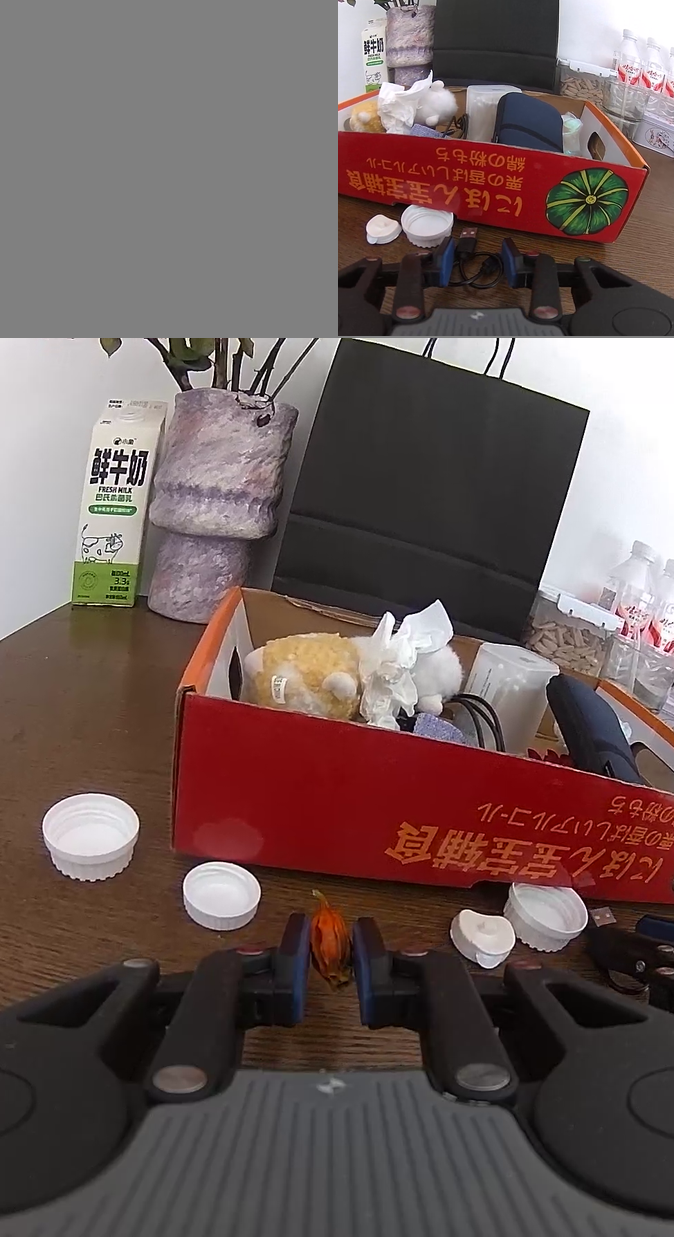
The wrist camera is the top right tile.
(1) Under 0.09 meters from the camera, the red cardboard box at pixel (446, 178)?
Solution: No.
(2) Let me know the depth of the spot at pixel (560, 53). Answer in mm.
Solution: 491 millimeters.
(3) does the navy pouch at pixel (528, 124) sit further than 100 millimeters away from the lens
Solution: Yes.
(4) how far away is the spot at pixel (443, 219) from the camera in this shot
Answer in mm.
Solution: 172 millimeters.
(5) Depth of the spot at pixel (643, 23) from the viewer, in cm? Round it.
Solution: 40 centimeters.
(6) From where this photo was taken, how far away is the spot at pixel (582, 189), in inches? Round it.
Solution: 6 inches.
